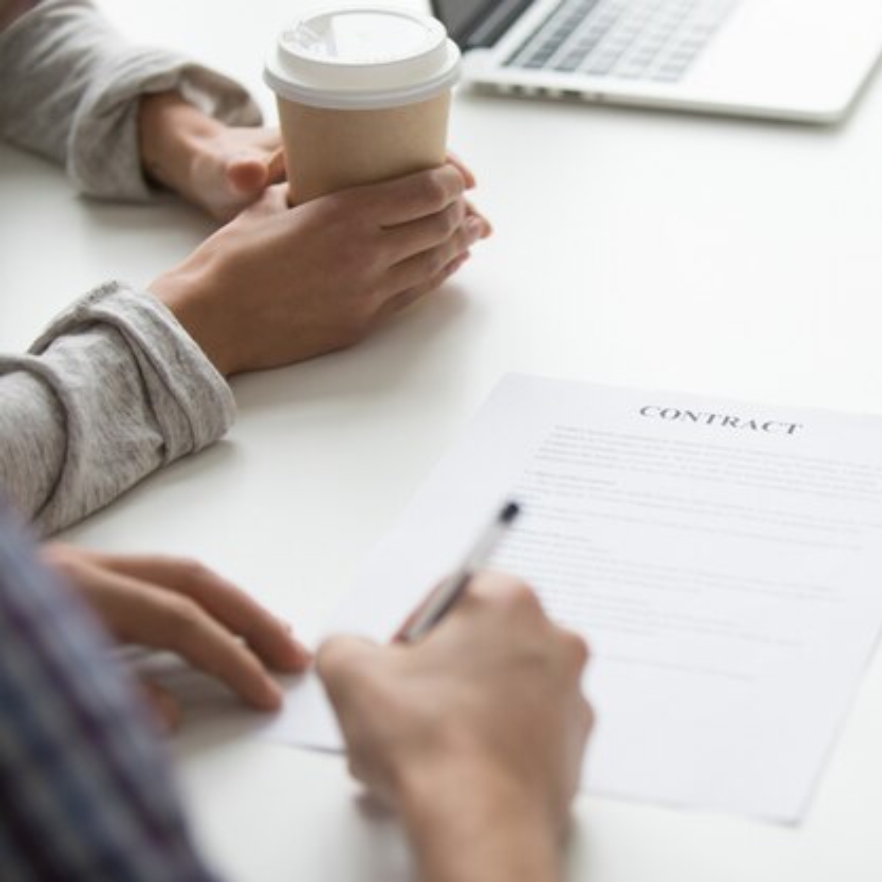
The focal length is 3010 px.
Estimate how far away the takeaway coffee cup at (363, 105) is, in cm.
139.4
